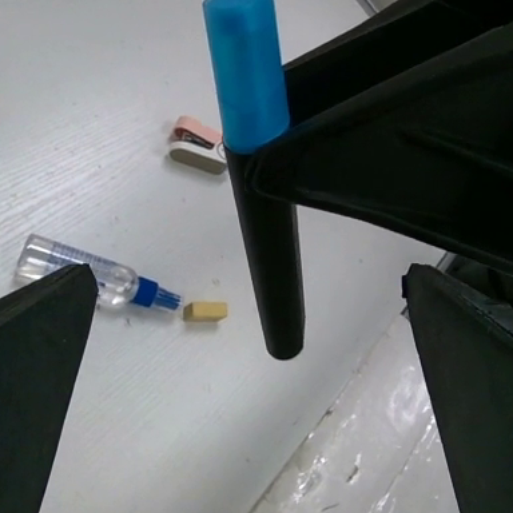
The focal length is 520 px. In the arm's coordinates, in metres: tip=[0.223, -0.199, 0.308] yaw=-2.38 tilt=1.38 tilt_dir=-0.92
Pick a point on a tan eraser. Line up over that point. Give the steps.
Tan eraser: pixel (195, 311)
Going straight down, the gripper lands at: (249, 275)
Gap right in the image: about 0.087 m (measured in the arm's xy plane; from this camera angle, the point appears left of the landing spot)
Gap up in the image: about 0.076 m (measured in the arm's xy plane; from this camera angle, the point appears below the landing spot)
Image right, in the arm's axes = (cos(yaw), sin(yaw)) = (cos(-2.38), sin(-2.38)) = (-0.724, -0.690)
Image up, in the arm's axes = (-sin(yaw), cos(yaw)) = (0.690, -0.724)
Move = gap right * image right + gap up * image up = 0.087 * (-0.724, -0.690) + 0.076 * (0.690, -0.724) = (-0.011, -0.115) m
Target = tip + move = (0.223, -0.199) + (-0.011, -0.115) = (0.212, -0.314) m
Length of the move = sqrt((-0.011)^2 + (-0.115)^2) = 0.116 m
Lined up to begin with (within 0.02 m)? 0.116 >= 0.02, so no
